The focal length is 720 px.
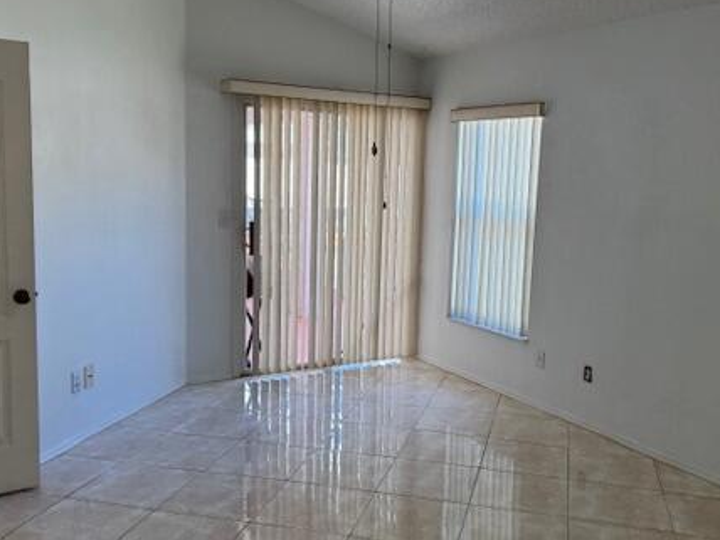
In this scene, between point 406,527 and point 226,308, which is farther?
point 226,308

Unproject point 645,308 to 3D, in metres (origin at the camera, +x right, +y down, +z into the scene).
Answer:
(1.58, 0.21, 3.90)

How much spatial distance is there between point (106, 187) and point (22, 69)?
41.3 inches

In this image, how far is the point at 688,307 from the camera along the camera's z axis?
3655 mm

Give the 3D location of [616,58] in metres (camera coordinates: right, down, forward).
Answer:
(1.46, -1.20, 4.00)

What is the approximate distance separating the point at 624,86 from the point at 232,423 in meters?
3.01

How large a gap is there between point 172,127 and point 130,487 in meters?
2.38

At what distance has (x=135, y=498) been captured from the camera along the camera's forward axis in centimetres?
336

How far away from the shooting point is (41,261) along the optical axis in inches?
143

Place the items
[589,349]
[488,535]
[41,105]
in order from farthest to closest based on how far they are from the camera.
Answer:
[589,349], [41,105], [488,535]

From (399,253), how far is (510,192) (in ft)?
4.06

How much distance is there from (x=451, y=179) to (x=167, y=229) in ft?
6.89

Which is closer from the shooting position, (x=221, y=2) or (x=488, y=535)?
(x=488, y=535)

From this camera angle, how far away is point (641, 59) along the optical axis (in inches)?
152

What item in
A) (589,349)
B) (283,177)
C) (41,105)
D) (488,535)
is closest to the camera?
(488,535)

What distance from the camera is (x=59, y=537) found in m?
3.00

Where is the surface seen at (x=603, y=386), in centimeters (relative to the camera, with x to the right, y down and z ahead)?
(145, 69, 422)

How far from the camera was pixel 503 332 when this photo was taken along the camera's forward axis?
4995 mm

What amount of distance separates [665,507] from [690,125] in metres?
1.90

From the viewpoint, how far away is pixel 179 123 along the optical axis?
4.87 meters

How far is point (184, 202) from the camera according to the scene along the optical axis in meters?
4.96

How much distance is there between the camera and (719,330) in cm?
351

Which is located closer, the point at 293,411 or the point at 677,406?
the point at 677,406
